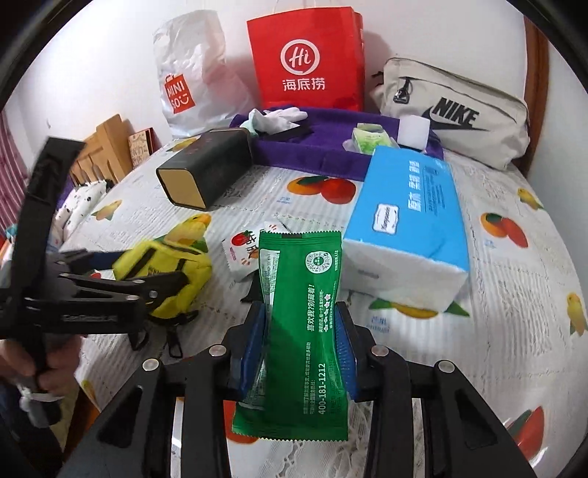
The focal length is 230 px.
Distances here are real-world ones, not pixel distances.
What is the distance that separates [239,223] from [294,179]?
0.326 feet

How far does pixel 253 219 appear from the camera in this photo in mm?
243

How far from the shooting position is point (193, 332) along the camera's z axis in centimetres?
15.9

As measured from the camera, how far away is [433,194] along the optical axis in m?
0.153

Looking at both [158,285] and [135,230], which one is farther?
[135,230]

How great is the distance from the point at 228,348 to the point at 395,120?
17.83 inches

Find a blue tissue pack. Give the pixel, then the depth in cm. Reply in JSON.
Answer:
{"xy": [408, 221], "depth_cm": 13.7}

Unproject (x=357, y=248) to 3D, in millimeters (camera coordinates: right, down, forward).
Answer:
(37, -1, 139)

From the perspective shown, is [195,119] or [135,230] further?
[195,119]

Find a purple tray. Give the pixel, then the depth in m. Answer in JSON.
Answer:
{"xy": [323, 151], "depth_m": 0.267}

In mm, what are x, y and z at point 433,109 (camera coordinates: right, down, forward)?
(252, -264, 308)

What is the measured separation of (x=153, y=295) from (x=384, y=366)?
0.478 feet

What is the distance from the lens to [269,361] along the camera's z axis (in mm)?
101

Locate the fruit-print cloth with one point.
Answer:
[515, 331]

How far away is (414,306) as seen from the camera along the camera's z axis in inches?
6.09

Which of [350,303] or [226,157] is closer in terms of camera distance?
[350,303]

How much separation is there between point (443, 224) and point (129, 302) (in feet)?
0.660

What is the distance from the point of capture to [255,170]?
31.6 centimetres

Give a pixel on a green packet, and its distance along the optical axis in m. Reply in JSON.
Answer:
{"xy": [301, 324], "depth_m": 0.114}

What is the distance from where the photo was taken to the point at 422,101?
313 millimetres

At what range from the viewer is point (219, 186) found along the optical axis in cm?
26.8
